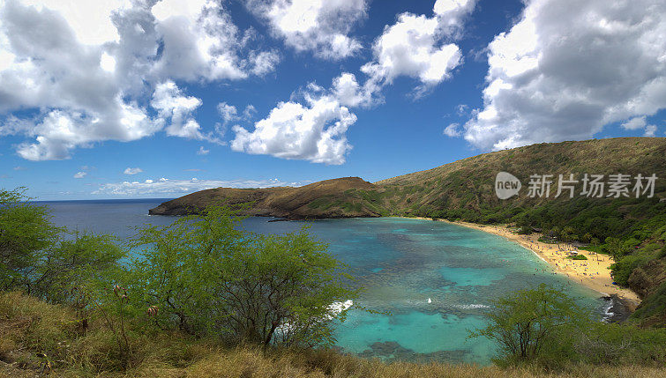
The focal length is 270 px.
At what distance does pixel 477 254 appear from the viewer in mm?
64171

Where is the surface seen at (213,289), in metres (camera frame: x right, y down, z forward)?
(-6.21, 5.28, 14.08)

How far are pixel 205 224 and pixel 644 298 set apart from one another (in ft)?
165

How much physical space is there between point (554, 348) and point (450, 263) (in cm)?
4149

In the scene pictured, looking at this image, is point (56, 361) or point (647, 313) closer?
point (56, 361)

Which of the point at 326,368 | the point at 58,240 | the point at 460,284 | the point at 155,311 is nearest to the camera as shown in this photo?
the point at 155,311

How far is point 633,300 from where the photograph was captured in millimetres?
33576

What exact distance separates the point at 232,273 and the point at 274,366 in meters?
5.59

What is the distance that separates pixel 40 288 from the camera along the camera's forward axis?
18.6 metres

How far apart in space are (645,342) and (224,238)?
26.4 metres

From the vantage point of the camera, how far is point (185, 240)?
1444cm

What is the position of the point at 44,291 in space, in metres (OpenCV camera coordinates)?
(-19.76, 7.05, 18.70)

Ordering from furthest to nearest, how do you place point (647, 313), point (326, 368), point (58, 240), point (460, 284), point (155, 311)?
point (460, 284), point (647, 313), point (58, 240), point (326, 368), point (155, 311)

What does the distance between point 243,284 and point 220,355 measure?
4.94 meters

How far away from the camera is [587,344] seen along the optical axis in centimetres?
1575

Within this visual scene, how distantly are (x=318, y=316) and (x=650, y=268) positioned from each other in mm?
49773

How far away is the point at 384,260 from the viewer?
61414mm

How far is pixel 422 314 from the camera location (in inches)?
1320

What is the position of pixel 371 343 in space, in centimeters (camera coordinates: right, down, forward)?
(406, 1605, 2767)

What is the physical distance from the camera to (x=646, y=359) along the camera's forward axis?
14320 millimetres

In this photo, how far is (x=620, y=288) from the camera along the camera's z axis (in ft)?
126

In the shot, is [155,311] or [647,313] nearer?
[155,311]

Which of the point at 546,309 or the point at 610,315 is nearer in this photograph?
the point at 546,309
